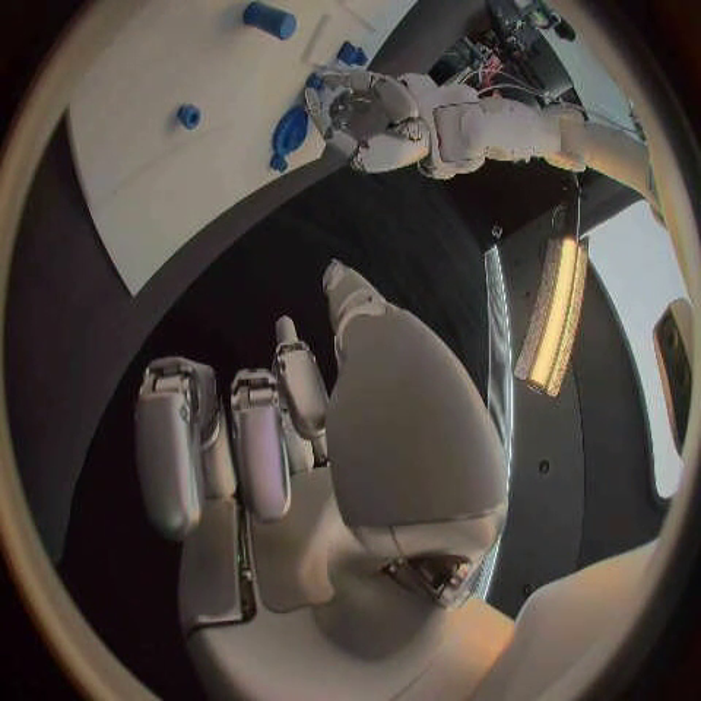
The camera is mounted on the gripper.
camera-to-point at x=196, y=162 distance: 12.0 centimetres.
the point at x=314, y=189–the point at x=196, y=162 distance: 40.1 centimetres.
the point at x=314, y=189 depth value: 46.0 centimetres.
the point at x=295, y=197 depth from viewpoint: 41.4 centimetres.
3D dist the point at x=212, y=317 to the point at x=301, y=196: 31.8 centimetres.
the point at x=216, y=238 to the point at x=295, y=197 dist: 23.2 centimetres.
farther item, the point at x=301, y=196 vs the point at x=228, y=313: The point at x=301, y=196.
distance from camera to the point at x=212, y=317: 28.5 centimetres.
